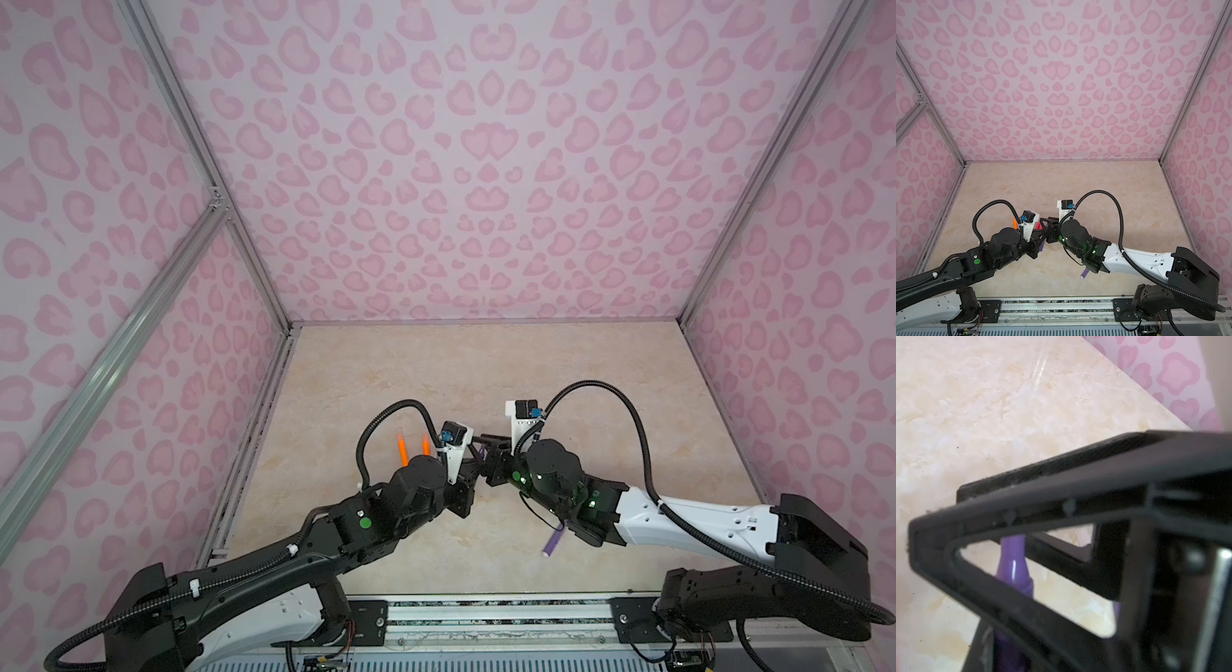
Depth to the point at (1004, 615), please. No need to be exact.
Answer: ~7 cm
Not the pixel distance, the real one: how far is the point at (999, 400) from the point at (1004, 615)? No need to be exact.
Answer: ~43 cm
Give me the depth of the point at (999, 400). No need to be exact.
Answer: ~44 cm
